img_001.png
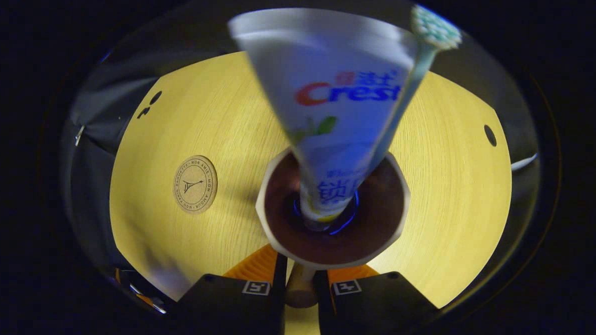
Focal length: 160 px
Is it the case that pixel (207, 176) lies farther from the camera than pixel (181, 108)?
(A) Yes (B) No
(B)
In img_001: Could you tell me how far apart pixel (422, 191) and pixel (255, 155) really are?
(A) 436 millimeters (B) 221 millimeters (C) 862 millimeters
(B)
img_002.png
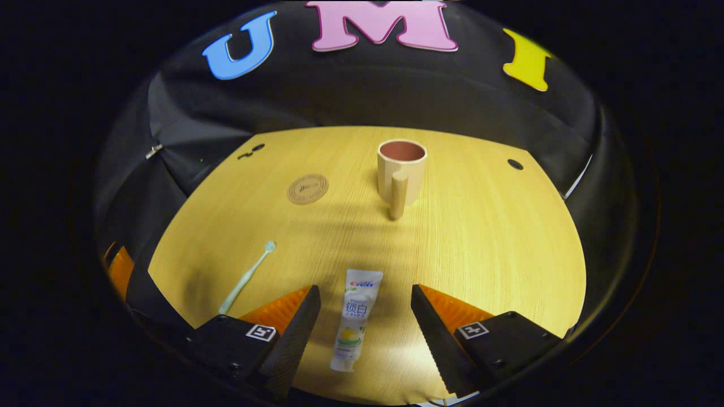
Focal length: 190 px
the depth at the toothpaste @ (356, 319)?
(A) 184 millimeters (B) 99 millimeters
(A)
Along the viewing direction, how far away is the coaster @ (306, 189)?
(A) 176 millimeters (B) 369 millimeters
(B)
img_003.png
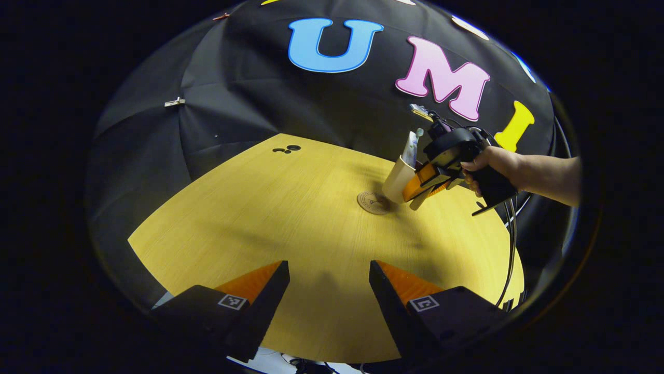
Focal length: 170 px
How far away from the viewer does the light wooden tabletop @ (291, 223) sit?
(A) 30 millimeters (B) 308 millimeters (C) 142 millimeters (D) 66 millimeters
(B)
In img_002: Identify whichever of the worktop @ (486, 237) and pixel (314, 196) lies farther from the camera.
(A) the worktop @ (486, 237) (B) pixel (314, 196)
(B)
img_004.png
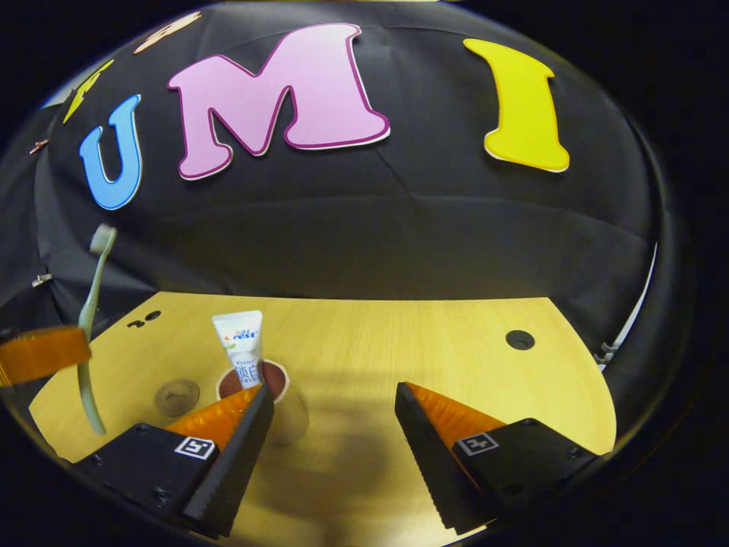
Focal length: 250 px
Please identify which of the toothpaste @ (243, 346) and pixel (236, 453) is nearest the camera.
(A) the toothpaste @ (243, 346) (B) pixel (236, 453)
(B)
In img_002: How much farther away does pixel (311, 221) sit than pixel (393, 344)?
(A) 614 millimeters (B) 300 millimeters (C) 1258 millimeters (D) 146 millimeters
(D)
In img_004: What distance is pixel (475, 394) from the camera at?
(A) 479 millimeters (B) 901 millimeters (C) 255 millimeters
(C)
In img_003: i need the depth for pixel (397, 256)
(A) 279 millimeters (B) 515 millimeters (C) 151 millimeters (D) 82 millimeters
(A)
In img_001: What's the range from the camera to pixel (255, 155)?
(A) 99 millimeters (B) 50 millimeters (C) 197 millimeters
(C)
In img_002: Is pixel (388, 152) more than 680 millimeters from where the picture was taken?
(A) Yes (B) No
(B)
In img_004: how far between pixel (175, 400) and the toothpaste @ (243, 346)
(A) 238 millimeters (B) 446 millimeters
(A)
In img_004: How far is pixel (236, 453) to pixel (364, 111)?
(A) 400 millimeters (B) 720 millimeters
(A)
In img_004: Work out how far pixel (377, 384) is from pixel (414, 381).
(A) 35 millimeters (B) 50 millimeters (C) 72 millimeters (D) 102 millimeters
(B)
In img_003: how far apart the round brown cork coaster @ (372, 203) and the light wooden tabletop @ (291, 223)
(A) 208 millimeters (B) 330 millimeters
(A)
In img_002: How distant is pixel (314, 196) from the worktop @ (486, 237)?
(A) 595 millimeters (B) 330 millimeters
(B)
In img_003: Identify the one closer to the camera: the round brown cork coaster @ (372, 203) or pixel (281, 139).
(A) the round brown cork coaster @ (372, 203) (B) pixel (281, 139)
(A)
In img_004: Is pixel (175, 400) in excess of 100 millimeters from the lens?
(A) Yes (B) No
(A)
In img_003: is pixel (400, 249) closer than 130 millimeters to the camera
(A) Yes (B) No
(B)
